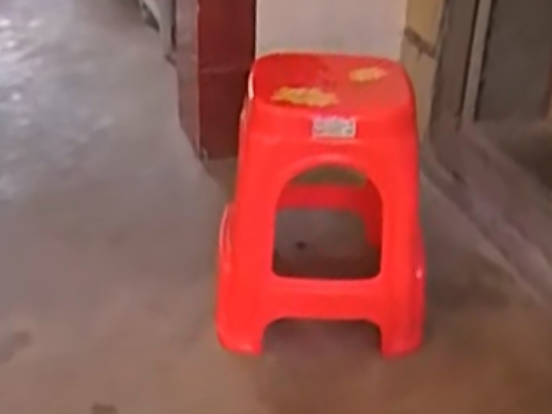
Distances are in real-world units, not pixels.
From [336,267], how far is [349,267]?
1.17 inches

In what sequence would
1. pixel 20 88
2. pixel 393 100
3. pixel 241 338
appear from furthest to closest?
pixel 20 88, pixel 241 338, pixel 393 100

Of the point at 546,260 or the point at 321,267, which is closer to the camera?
the point at 546,260

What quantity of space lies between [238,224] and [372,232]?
372 mm

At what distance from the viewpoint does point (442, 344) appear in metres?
1.70

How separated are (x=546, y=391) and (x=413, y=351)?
25.2 centimetres

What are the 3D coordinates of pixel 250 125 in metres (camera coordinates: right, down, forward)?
(-0.045, -0.142, 1.569)

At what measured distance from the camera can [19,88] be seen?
8.957 feet

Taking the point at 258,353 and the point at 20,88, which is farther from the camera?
the point at 20,88

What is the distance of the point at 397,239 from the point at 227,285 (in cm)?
32.7

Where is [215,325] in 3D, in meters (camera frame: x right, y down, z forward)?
(-0.112, 0.222, 1.683)

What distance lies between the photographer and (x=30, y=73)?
2631 millimetres

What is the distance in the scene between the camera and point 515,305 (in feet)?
5.64

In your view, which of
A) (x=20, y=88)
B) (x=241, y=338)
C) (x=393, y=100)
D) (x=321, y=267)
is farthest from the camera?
(x=20, y=88)

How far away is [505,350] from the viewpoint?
1687 millimetres

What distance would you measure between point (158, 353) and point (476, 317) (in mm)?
616

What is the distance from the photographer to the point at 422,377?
1635 mm

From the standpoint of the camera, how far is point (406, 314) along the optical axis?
5.511 feet

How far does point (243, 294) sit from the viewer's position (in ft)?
5.45

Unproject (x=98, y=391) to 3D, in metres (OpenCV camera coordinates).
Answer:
(-0.304, 0.317, 1.556)

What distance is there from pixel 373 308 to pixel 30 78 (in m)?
1.45

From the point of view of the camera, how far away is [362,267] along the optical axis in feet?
6.69
